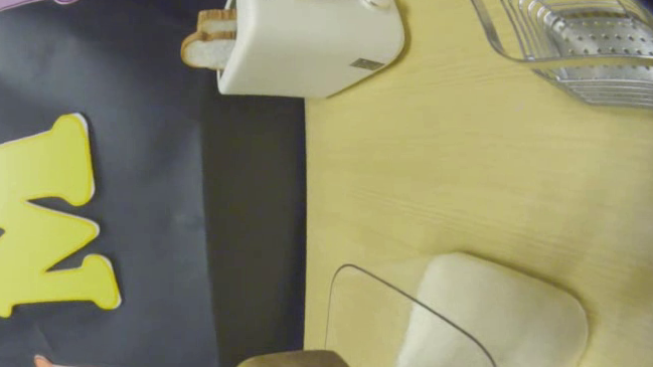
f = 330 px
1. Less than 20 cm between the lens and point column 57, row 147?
no
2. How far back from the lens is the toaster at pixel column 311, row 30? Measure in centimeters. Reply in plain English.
Roughly 28.4 cm from the viewpoint.
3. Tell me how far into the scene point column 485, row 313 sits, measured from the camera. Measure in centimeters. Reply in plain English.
Its depth is about 21.8 cm.
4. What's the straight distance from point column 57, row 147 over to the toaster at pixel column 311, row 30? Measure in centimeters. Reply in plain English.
Approximately 39.1 cm.
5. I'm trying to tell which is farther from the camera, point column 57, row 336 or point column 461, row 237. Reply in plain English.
I think point column 57, row 336.
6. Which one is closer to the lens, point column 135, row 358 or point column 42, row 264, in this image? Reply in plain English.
I'd say point column 42, row 264.
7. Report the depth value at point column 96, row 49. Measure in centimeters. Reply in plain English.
The camera is 36.6 cm from point column 96, row 49.
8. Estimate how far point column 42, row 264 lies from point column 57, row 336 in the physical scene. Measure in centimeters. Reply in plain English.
Just about 18.6 cm.
